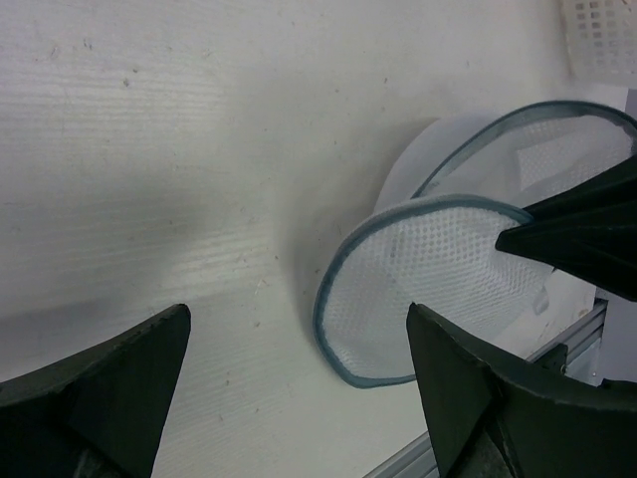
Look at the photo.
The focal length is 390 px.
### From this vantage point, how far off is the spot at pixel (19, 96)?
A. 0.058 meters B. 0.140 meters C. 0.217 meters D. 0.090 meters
B

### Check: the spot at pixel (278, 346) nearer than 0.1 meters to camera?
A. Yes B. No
B

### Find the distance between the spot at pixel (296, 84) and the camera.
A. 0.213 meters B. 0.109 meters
A

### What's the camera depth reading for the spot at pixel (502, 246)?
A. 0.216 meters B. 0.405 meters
A

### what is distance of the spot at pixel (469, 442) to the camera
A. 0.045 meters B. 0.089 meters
B

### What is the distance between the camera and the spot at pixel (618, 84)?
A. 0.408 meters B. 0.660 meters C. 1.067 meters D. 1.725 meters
A

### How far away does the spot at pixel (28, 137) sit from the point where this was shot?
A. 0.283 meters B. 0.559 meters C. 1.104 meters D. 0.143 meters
D

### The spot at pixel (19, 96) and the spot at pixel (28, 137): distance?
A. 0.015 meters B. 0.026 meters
A

